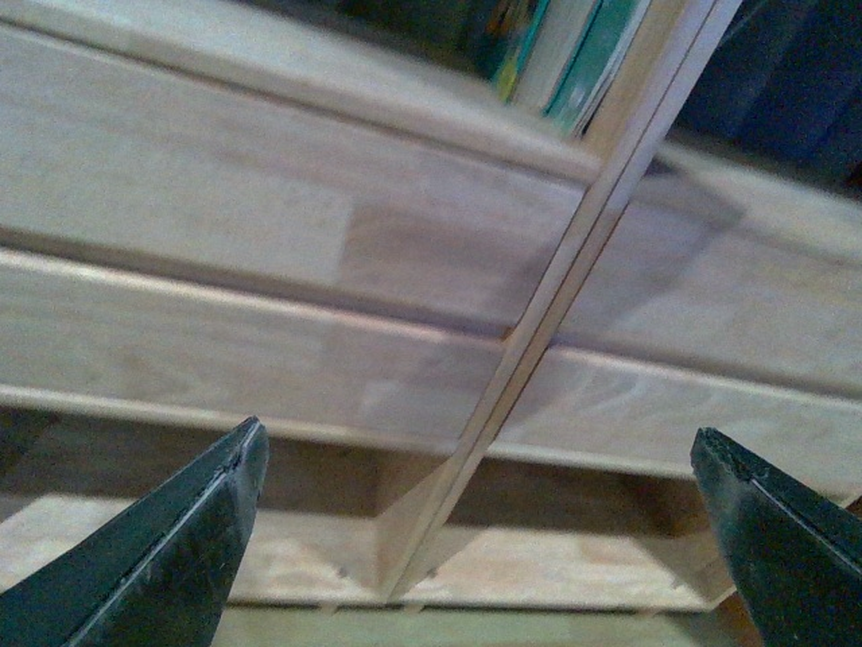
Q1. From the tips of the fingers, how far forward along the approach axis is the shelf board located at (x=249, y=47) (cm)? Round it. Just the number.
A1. 31

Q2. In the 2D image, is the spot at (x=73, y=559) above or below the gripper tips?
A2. below

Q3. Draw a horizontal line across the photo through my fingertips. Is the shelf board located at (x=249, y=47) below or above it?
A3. above

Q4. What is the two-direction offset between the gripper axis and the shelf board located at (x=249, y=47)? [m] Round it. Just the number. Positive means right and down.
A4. -0.12, -0.06

